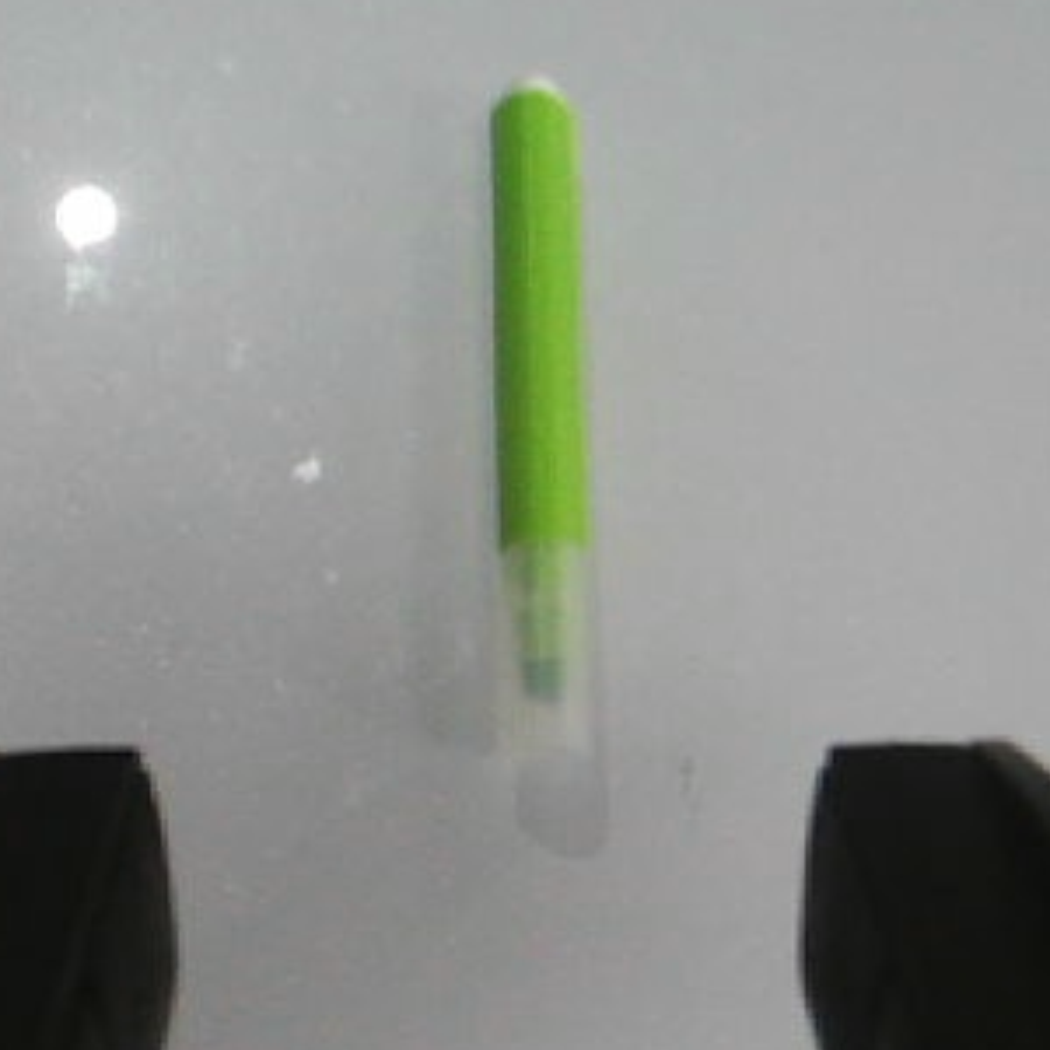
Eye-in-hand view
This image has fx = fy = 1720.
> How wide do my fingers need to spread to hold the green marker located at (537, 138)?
Roughly 16 mm
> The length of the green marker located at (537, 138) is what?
Roughly 128 mm
